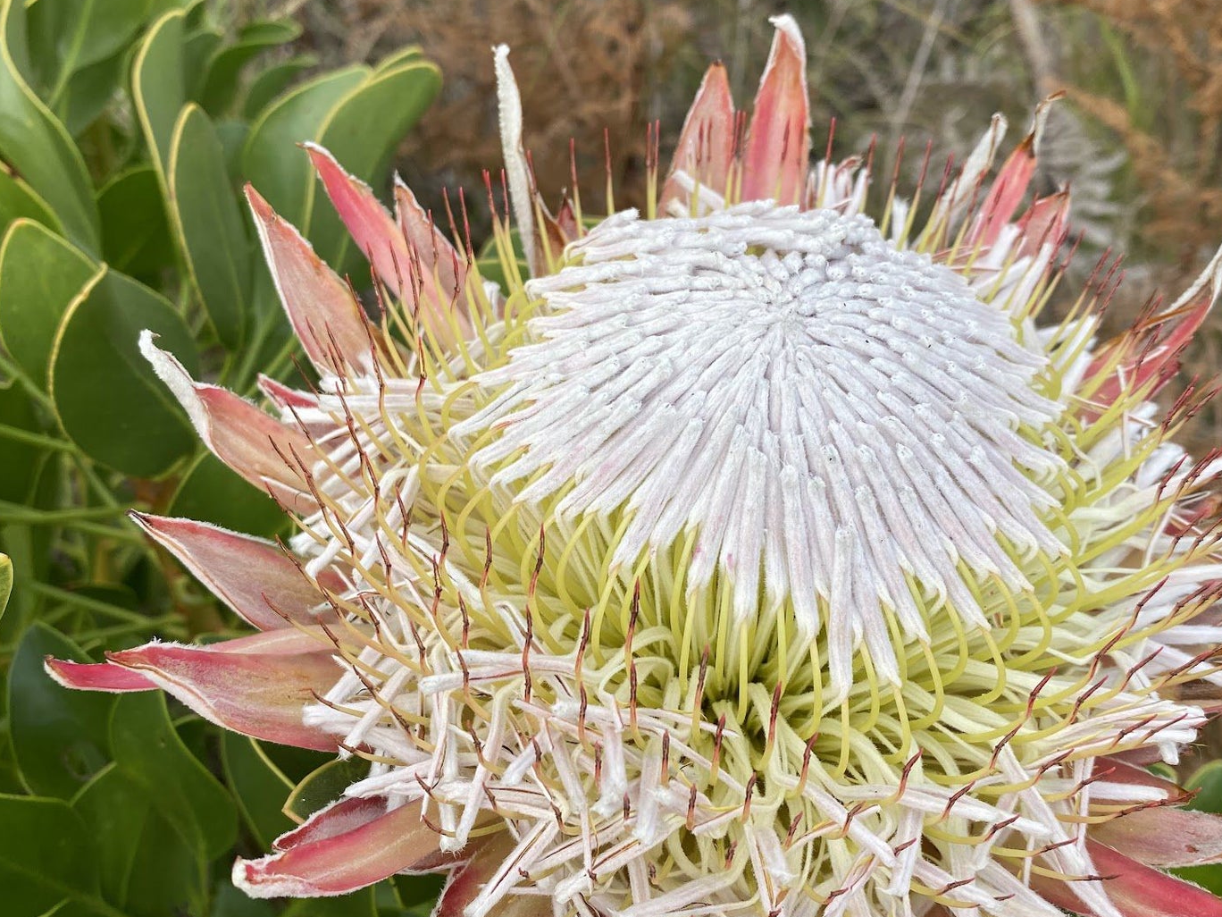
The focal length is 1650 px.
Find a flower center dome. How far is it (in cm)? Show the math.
Position in the image: (783, 414)
Edge pixels: (512, 351), (1050, 497)
Size in the image = √((1050 - 512)² + (497 - 351)²) = 557 px
Actual size ≈ 7.2 cm
Depth = focal length · actual size / size in the image = 1650 · 7.2 / 557 = 21.3 cm
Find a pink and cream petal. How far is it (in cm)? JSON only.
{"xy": [1184, 912], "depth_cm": 20.4}
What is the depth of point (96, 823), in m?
0.244
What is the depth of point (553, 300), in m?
0.225
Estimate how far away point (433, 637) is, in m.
0.208
